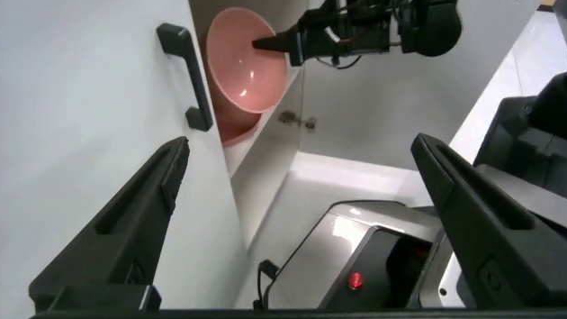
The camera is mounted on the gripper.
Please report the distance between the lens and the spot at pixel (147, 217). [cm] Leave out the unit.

8.7

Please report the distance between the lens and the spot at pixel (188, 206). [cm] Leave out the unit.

32.5

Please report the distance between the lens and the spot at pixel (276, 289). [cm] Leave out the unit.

52.0

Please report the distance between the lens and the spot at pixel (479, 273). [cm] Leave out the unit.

8.7

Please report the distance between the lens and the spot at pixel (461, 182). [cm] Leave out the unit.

9.8

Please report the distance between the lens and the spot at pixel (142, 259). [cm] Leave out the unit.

8.4

